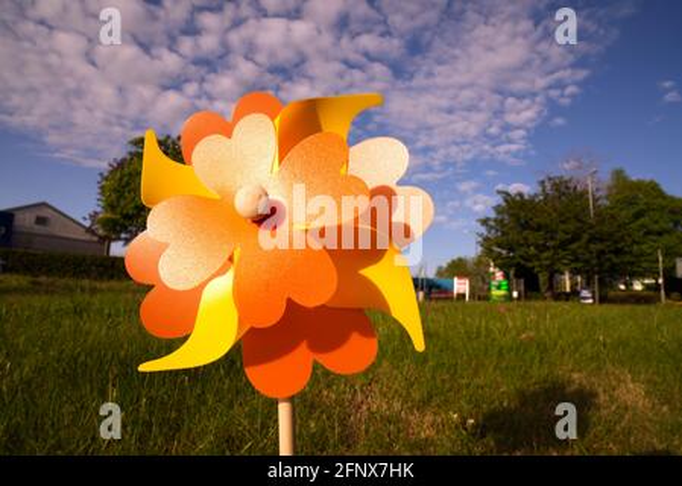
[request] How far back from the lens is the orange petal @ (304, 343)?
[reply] 541 millimeters
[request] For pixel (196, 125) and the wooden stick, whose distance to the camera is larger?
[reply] Pixel (196, 125)
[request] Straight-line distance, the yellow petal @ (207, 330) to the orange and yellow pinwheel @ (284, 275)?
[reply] 94 millimeters
